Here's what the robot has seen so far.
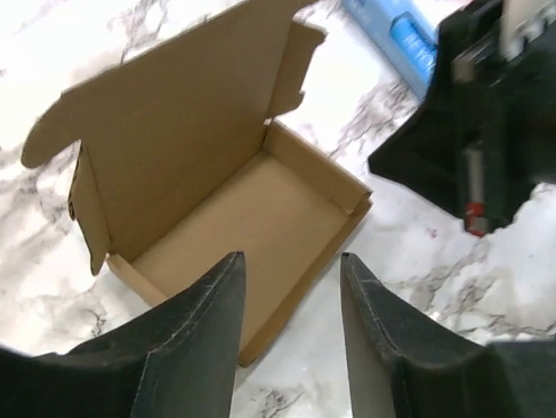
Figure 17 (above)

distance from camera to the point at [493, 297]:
29.4 centimeters
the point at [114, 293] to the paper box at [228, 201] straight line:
8.5 centimeters
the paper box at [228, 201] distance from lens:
28.4 centimeters
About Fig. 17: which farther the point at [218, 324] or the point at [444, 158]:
the point at [444, 158]
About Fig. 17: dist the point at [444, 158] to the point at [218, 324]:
16.8 centimeters
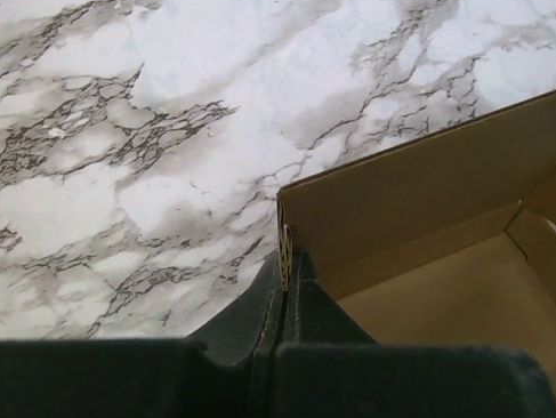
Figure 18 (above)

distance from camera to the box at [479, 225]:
20.0 centimeters
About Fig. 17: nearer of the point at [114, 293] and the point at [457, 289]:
the point at [114, 293]
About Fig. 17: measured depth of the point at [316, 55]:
37.1 centimeters
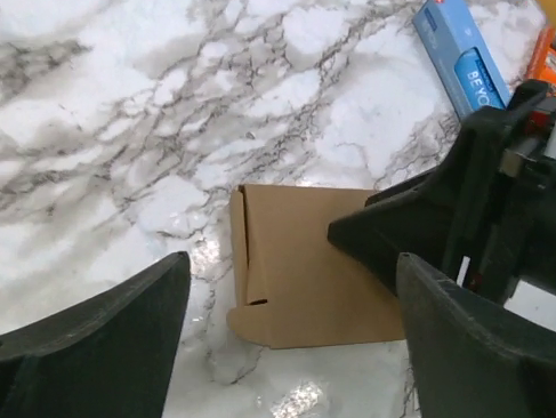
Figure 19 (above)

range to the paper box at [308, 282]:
24.2 centimeters
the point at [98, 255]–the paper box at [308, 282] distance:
12.0 centimeters
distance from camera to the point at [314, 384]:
27.2 centimeters
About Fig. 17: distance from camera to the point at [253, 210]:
28.4 centimeters
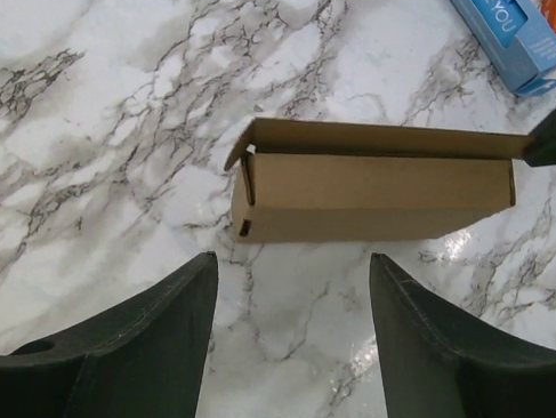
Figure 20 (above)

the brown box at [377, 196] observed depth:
19.7 centimeters
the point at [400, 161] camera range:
19.9 centimeters
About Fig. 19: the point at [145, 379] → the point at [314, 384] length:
18.4 centimeters
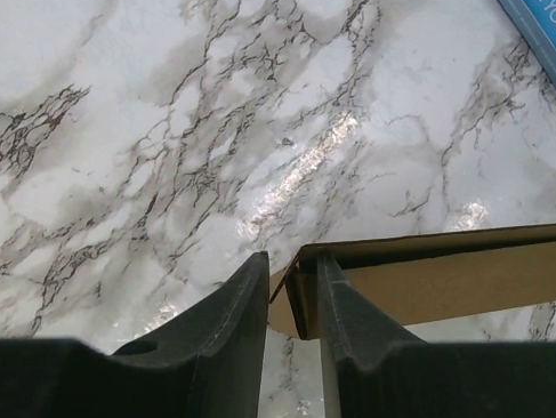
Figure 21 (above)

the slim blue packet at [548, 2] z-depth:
29.0 centimeters
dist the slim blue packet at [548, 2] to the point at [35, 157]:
33.8 centimeters
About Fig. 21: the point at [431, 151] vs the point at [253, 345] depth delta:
17.6 centimeters
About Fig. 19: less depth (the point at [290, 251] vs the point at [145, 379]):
the point at [145, 379]
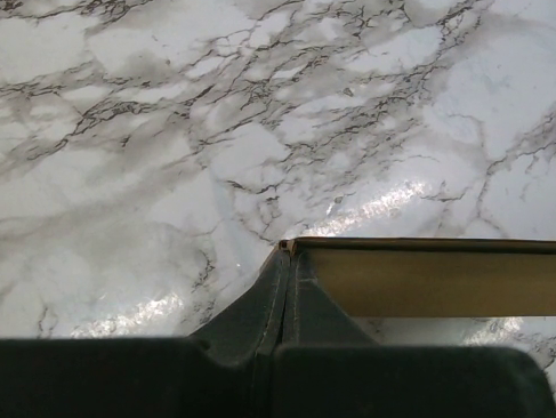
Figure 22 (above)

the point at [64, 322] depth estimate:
21.9 centimeters
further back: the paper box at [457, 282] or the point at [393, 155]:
the point at [393, 155]
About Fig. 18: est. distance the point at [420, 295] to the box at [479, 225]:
4.4 centimeters
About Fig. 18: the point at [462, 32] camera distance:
26.9 centimeters
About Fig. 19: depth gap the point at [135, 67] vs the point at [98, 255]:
4.4 centimeters
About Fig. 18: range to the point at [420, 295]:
21.5 centimeters
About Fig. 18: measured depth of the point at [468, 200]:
16.4 centimeters
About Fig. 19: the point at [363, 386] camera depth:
28.0 centimeters
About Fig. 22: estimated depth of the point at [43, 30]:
25.9 centimeters
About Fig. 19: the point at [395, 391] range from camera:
28.6 centimeters
